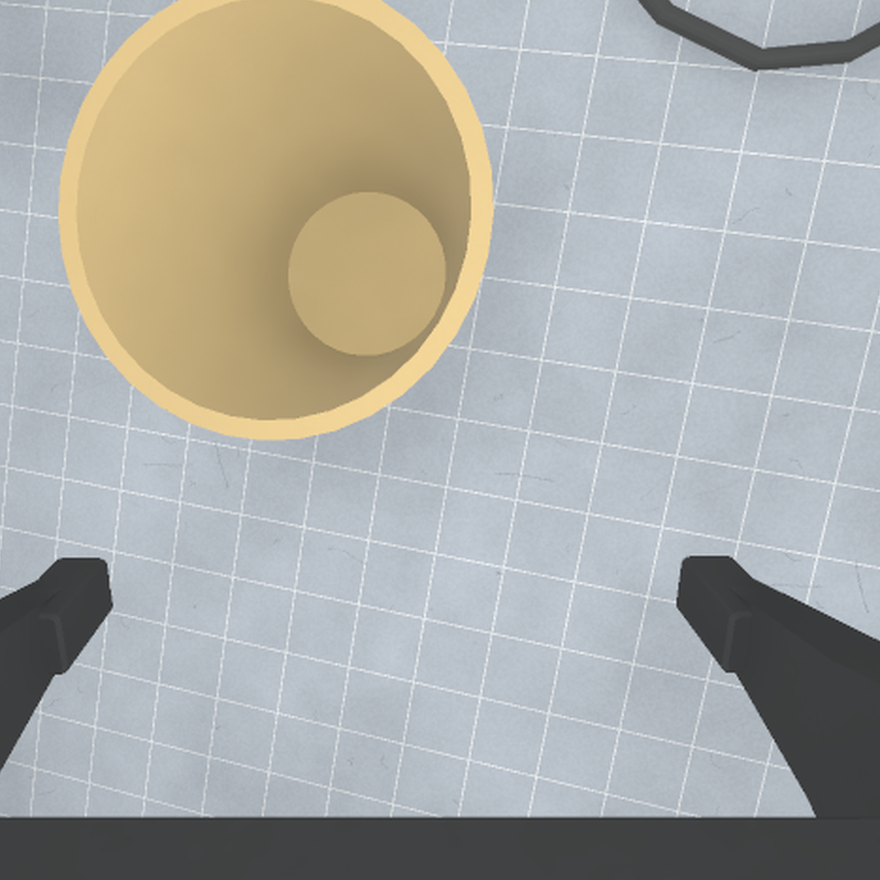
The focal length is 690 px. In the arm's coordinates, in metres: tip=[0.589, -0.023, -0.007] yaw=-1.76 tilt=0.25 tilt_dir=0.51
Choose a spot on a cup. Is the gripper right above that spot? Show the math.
Cup: at (276, 206)
Where the gripper would land: (443, 483)
Error right in the image ≈ -0.036 m
Error up in the image ≈ 0.066 m
Image right, in the arm's axes = (cos(yaw), sin(yaw)) = (cos(-1.76), sin(-1.76)) = (-0.188, -0.982)
Image up, in the arm's axes = (-sin(yaw), cos(yaw)) = (0.982, -0.188)
Move = error right * image right + error up * image up = -0.036 * (-0.188, -0.982) + 0.066 * (0.982, -0.188) = (0.072, 0.023) m
Goal = tip + move = (0.589, -0.023) + (0.072, 0.023) = (0.661, 0.000) m
Distance to move = sqrt(0.072^2 + 0.023^2) = 0.076 m
Lined up (within 0.02 m)? 0.076 >= 0.02, so no
